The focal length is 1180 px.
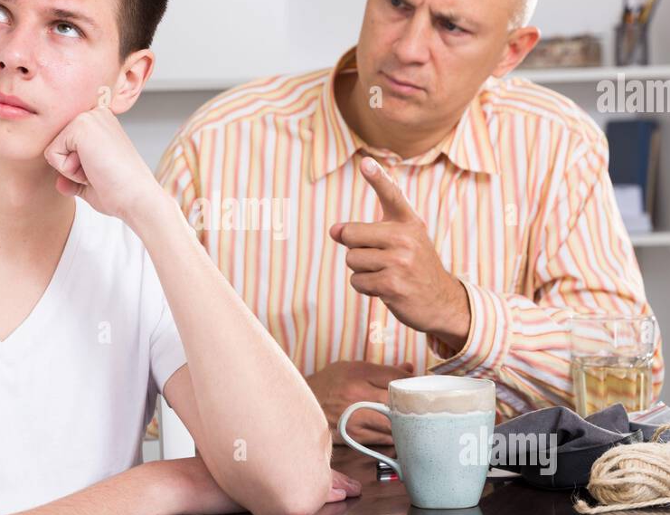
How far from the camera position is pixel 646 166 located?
3.13 m

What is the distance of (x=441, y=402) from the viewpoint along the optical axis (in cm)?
109

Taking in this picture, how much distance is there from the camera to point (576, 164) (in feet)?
6.29

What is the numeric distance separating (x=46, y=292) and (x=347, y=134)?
0.75 metres

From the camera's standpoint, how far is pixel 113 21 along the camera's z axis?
127 cm

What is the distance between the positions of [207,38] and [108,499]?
1.86m

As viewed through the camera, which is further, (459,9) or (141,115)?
(141,115)

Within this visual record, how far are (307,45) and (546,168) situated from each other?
1396 millimetres

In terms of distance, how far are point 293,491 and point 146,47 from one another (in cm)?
58

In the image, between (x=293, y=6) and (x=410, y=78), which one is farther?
(x=293, y=6)

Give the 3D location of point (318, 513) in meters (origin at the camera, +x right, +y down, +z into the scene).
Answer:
(-0.02, 0.24, 1.11)

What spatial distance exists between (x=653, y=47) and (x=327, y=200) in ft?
5.65

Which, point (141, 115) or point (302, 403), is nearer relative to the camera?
point (302, 403)

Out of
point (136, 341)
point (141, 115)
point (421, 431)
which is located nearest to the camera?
point (421, 431)

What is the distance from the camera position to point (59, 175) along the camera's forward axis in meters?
1.26

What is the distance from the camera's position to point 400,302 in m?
1.44

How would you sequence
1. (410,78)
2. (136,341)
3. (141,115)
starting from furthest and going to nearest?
(141,115)
(410,78)
(136,341)

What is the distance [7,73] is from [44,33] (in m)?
0.06

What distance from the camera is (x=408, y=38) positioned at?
5.86 feet

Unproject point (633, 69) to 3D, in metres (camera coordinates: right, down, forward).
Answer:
(0.75, -0.47, 3.04)

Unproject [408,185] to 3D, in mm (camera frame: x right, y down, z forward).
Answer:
(115, -115, 1892)

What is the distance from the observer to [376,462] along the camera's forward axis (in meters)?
1.30
